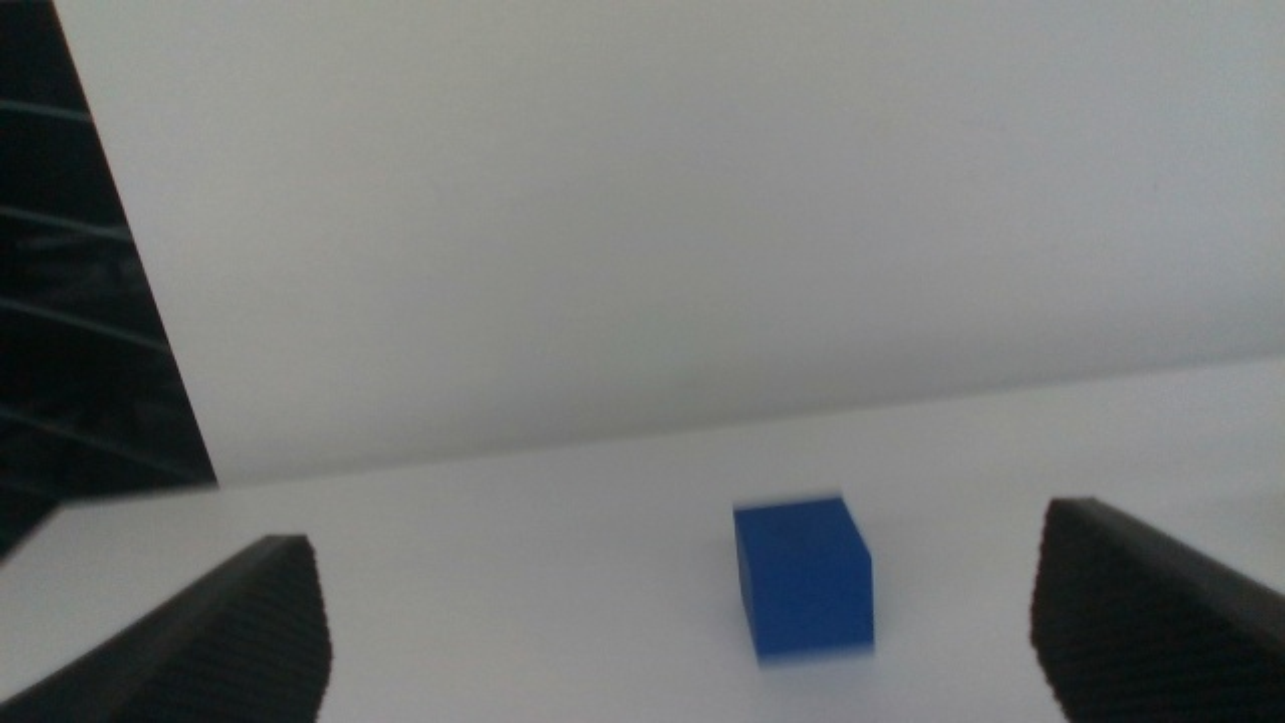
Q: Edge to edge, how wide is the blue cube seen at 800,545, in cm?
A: 5.2 cm
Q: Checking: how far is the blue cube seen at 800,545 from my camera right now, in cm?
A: 38.1 cm
